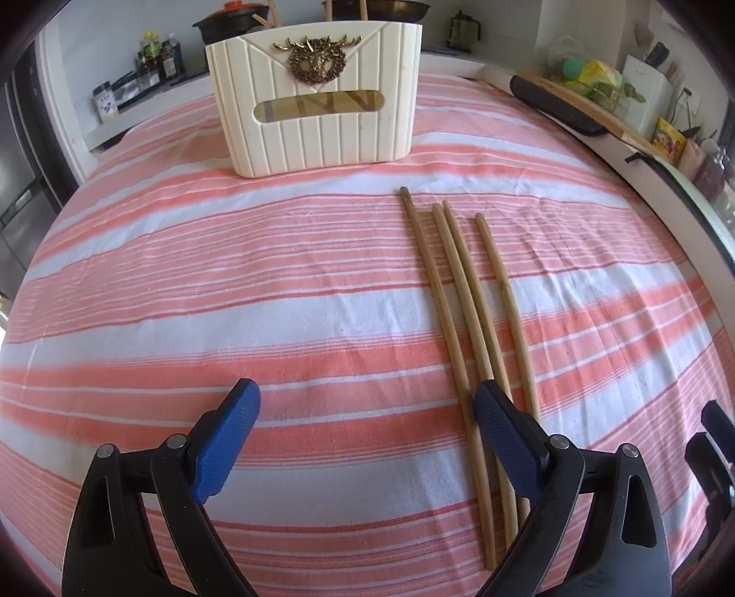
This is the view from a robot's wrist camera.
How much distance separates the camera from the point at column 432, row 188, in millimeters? 200
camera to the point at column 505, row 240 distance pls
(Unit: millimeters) 173
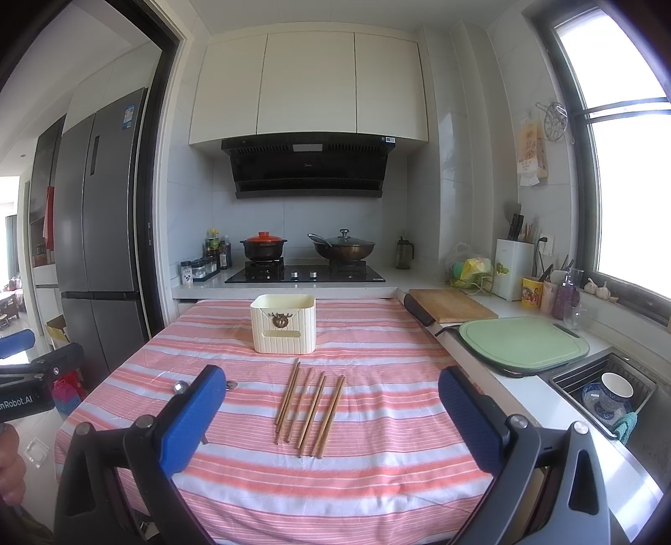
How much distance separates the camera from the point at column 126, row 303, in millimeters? 977
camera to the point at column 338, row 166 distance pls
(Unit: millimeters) 1334
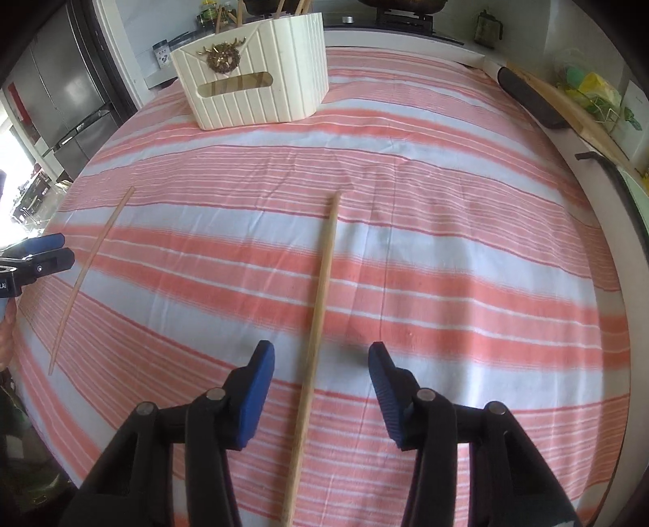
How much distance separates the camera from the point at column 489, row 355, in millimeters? 116
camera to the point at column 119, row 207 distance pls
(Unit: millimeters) 209
